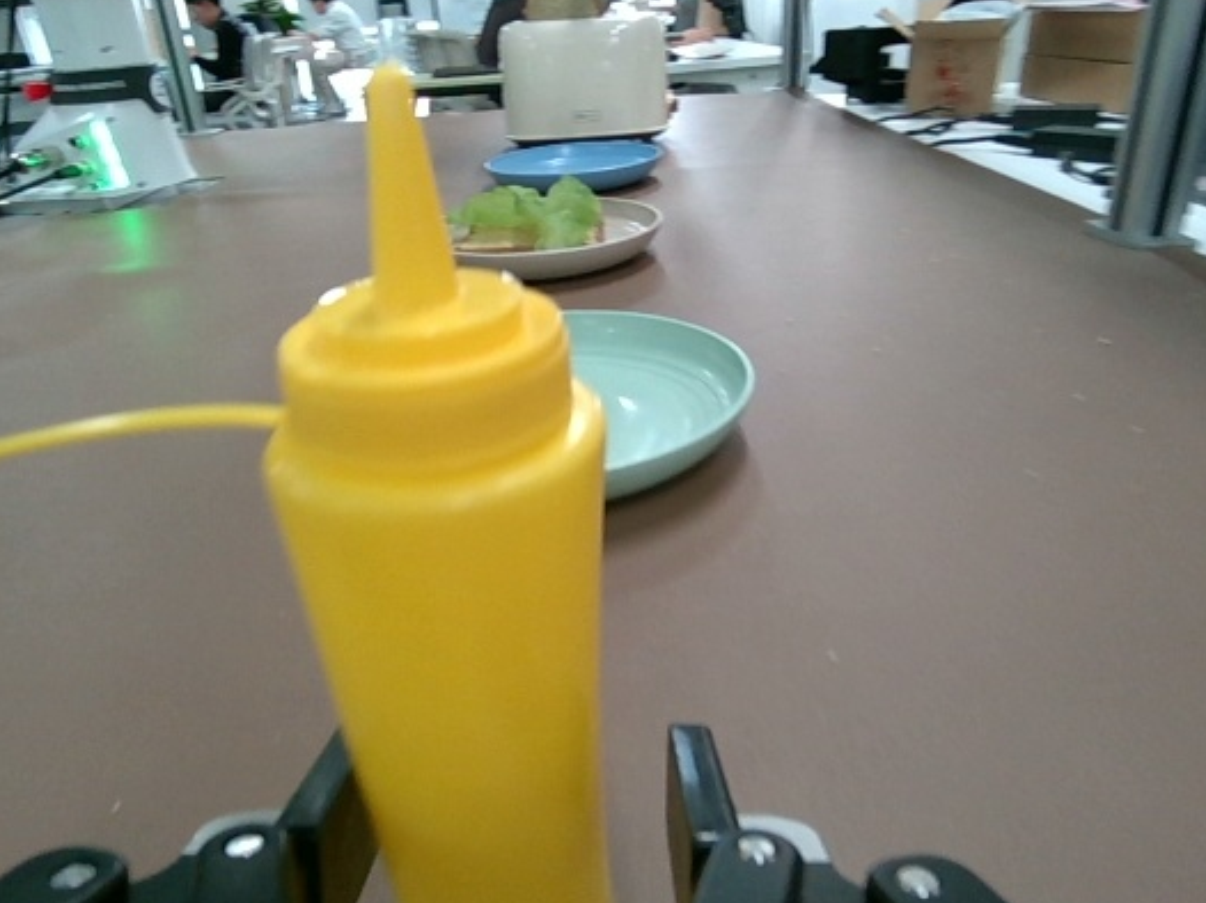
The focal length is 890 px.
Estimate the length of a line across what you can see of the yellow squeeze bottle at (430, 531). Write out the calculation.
Physical size ≈ 4.1 cm
Edge pixels: (285, 537), (599, 525)
Size in pixels = √((599 − 285)² + (537 − 525)²) = 314 px
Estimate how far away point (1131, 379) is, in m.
0.443
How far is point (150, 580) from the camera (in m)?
0.334
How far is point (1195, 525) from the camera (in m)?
0.323
